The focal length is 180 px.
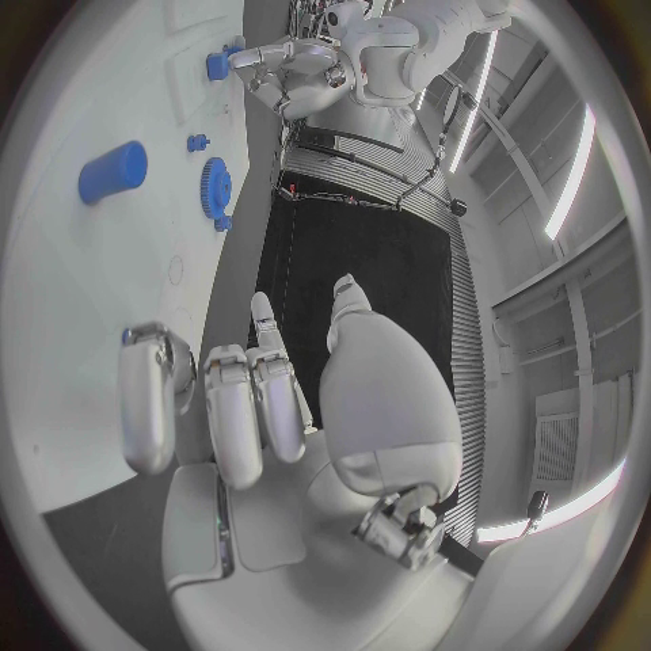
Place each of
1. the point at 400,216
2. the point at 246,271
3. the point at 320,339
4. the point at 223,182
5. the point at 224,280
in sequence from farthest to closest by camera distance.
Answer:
the point at 400,216
the point at 320,339
the point at 246,271
the point at 224,280
the point at 223,182

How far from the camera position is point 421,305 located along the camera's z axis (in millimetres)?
1104

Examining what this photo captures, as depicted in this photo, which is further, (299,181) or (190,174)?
(299,181)

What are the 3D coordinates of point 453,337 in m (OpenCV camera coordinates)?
(1.063, 0.075, 1.222)

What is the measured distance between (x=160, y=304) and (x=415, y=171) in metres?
2.448

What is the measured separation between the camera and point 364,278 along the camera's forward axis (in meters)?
1.016

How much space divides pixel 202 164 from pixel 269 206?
51.6 cm

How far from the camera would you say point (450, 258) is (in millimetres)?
1248

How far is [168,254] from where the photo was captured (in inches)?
4.96

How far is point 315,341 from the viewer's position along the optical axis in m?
0.910

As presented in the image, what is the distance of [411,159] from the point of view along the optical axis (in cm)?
172.5

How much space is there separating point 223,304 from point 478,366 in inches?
74.44

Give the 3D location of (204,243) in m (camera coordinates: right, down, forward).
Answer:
(-0.142, -0.081, 0.191)

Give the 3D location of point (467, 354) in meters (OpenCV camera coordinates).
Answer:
(1.244, 0.199, 1.239)

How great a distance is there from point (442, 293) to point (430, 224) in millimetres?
461

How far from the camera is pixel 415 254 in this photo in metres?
1.140

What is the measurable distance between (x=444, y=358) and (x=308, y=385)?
970mm

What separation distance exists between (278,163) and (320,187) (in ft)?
1.202

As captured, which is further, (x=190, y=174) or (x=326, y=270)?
(x=326, y=270)

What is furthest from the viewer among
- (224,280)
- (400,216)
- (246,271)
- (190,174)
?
(400,216)

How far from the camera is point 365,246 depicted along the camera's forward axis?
1.044 metres

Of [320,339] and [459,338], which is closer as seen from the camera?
[320,339]

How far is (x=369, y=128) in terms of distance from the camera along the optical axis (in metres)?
0.526
